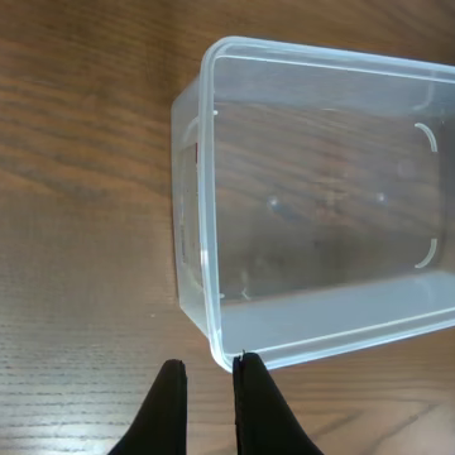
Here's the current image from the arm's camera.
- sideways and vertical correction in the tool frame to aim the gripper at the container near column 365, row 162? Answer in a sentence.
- Go 13 cm right and 4 cm down.
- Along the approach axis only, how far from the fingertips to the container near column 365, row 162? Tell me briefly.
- Around 30 cm forward.
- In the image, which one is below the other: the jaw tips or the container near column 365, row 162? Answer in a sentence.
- The jaw tips appear below the container near column 365, row 162 in the image.
